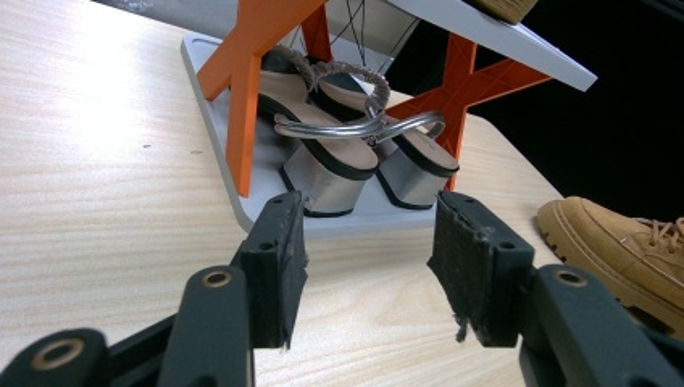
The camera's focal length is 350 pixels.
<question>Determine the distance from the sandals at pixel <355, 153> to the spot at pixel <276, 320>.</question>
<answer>about 18.0 cm</answer>
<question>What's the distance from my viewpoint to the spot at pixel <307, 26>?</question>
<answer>about 40.4 cm</answer>
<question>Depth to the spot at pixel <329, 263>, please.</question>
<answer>about 24.8 cm</answer>
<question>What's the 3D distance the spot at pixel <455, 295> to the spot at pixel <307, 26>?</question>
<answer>about 38.9 cm</answer>
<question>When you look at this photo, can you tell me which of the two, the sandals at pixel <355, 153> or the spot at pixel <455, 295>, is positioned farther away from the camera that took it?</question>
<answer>the sandals at pixel <355, 153></answer>
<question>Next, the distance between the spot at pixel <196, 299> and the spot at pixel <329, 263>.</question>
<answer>about 18.9 cm</answer>
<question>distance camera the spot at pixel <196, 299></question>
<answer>about 6.2 cm</answer>
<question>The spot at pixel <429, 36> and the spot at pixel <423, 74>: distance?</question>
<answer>about 14.7 cm</answer>
